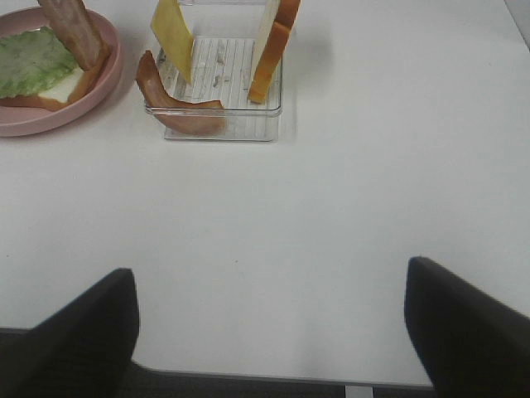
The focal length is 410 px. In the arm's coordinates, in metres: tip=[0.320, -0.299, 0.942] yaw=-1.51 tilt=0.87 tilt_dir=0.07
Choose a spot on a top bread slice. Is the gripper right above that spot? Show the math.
Top bread slice: pixel (282, 18)
Spot straight below the gripper: (262, 366)
Error right in the picture ~ 0.019 m
Error up in the picture ~ 0.281 m
Picture right, in the arm's axes = (cos(yaw), sin(yaw)) = (cos(-1.51), sin(-1.51)) = (0.061, -0.998)
Picture up, in the arm's axes = (-sin(yaw), cos(yaw)) = (0.998, 0.061)
Move = error right * picture right + error up * picture up = 0.019 * (0.061, -0.998) + 0.281 * (0.998, 0.061) = (0.282, -0.002) m
Goal = tip + move = (0.320, -0.299) + (0.282, -0.002) = (0.602, -0.301) m
Distance to move = sqrt(0.282**2 + (-0.002)**2) = 0.282 m
Lined up (within 0.02 m)? 0.282 >= 0.02, so no
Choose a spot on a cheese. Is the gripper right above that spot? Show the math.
Cheese: pixel (168, 24)
Spot straight below the gripper: (262, 366)
Error right in the picture ~ -0.101 m
Error up in the picture ~ 0.341 m
Picture right, in the arm's axes = (cos(yaw), sin(yaw)) = (cos(-1.51), sin(-1.51)) = (0.061, -0.998)
Picture up, in the arm's axes = (-sin(yaw), cos(yaw)) = (0.998, 0.061)
Move = error right * picture right + error up * picture up = -0.101 * (0.061, -0.998) + 0.341 * (0.998, 0.061) = (0.334, 0.122) m
Goal = tip + move = (0.320, -0.299) + (0.334, 0.122) = (0.654, -0.177) m
Distance to move = sqrt(0.334**2 + 0.122**2) = 0.356 m
Lined up (within 0.02 m)? 0.356 >= 0.02, so no
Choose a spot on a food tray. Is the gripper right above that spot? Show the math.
Food tray: pixel (221, 60)
Spot straight below the gripper: (262, 366)
Error right in the picture ~ -0.048 m
Error up in the picture ~ 0.346 m
Picture right, in the arm's axes = (cos(yaw), sin(yaw)) = (cos(-1.51), sin(-1.51)) = (0.061, -0.998)
Picture up, in the arm's axes = (-sin(yaw), cos(yaw)) = (0.998, 0.061)
Move = error right * picture right + error up * picture up = -0.048 * (0.061, -0.998) + 0.346 * (0.998, 0.061) = (0.342, 0.069) m
Goal = tip + move = (0.320, -0.299) + (0.342, 0.069) = (0.662, -0.230) m
Distance to move = sqrt(0.342**2 + 0.069**2) = 0.349 m
Lined up (within 0.02 m)? 0.349 >= 0.02, so no
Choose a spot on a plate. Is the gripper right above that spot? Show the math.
Plate: pixel (17, 120)
Spot straight below the gripper: (262, 366)
Error right in the picture ~ -0.259 m
Error up in the picture ~ 0.244 m
Picture right, in the arm's axes = (cos(yaw), sin(yaw)) = (cos(-1.51), sin(-1.51)) = (0.061, -0.998)
Picture up, in the arm's axes = (-sin(yaw), cos(yaw)) = (0.998, 0.061)
Move = error right * picture right + error up * picture up = -0.259 * (0.061, -0.998) + 0.244 * (0.998, 0.061) = (0.228, 0.273) m
Goal = tip + move = (0.320, -0.299) + (0.228, 0.273) = (0.548, -0.026) m
Distance to move = sqrt(0.228**2 + 0.273**2) = 0.356 m
Lined up (within 0.02 m)? 0.356 >= 0.02, so no
